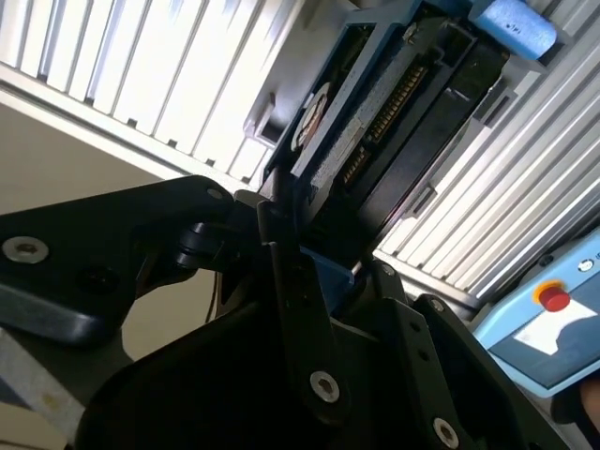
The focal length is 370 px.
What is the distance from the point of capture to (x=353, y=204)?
12.7cm

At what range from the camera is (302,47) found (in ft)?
1.04

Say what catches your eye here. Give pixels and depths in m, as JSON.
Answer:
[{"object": "disk", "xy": [380, 117], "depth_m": 0.122}]

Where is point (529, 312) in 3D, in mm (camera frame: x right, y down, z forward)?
(279, 108, 444)

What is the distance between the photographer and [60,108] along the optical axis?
1.133ft

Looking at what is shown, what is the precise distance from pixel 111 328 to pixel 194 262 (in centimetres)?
3.8

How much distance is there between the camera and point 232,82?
0.34 meters

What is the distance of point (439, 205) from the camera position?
0.41 meters

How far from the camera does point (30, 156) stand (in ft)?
1.20

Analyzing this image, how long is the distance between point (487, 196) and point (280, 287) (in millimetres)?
388

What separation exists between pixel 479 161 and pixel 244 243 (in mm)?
348

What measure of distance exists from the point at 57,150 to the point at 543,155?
1.618 ft

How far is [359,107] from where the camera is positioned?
0.451 ft

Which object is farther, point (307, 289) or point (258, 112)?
point (258, 112)

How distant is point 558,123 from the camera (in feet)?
1.20

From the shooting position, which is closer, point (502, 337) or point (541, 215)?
point (541, 215)

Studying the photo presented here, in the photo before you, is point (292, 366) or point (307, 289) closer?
point (292, 366)

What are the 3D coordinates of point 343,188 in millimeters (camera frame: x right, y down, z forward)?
(16, -12, 128)
